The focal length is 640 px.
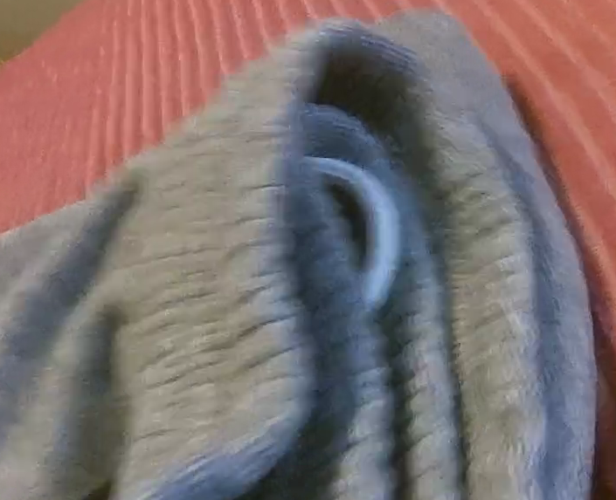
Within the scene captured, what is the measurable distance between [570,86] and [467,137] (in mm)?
63

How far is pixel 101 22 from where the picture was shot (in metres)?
0.443

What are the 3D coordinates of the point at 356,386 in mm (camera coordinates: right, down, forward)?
(8, 23, 110)

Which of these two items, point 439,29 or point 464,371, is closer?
point 464,371

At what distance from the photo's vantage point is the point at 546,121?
0.574 ft

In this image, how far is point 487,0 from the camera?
0.721ft

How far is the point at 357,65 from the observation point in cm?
14.6

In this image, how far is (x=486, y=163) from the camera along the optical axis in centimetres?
13.1

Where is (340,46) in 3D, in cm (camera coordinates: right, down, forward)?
(0.7, -4.7, 14.4)

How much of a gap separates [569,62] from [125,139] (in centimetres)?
20.5

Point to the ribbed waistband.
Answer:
[231,308]

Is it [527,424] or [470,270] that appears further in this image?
[470,270]

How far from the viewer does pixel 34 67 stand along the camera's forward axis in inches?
18.89

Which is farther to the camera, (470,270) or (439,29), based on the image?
(439,29)

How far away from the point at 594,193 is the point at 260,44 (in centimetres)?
18.2

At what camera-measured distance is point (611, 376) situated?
0.415 feet

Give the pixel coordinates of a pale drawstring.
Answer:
(371,227)

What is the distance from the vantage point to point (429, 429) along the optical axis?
108 millimetres

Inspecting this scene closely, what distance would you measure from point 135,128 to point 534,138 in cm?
19.6
